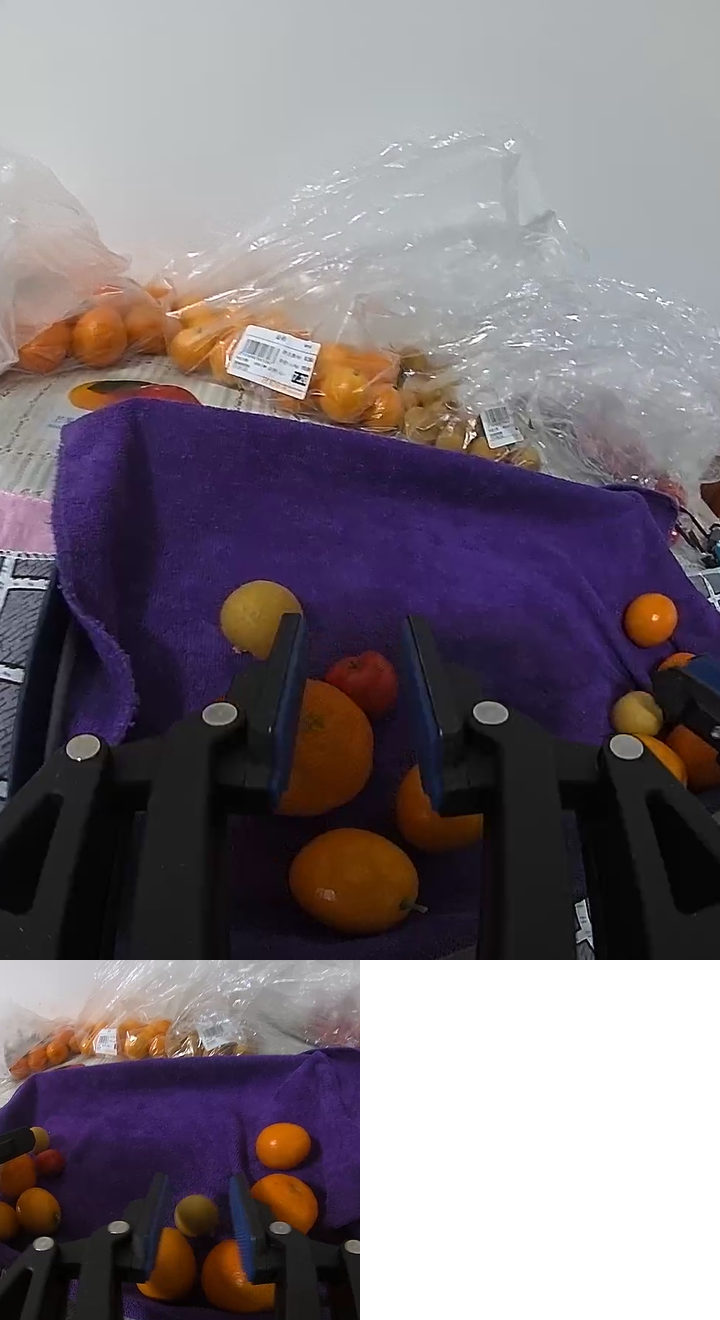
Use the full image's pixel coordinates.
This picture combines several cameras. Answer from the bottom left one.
Width across the small yellow-green fruit at (196, 1215), please. Tell me briefly.
=> Roughly 2.4 cm.
i need the depth for the small yellow-green fruit at (196, 1215)
Tell me briefly.
=> About 12.7 cm.
